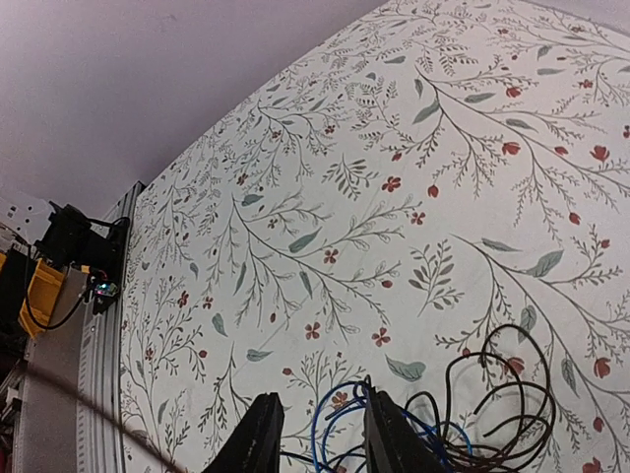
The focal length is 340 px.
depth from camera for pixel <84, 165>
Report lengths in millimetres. The camera is 593 millimetres from pixel <84, 165>.
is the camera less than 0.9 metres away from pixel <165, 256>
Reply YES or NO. YES
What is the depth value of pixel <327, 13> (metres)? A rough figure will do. It's about 0.56 metres away.
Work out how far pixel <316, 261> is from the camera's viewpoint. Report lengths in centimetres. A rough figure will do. Its depth is about 28 centimetres.
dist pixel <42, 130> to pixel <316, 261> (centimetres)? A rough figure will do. Roughly 65 centimetres in a straight line.
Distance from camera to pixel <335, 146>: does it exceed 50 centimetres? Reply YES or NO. NO
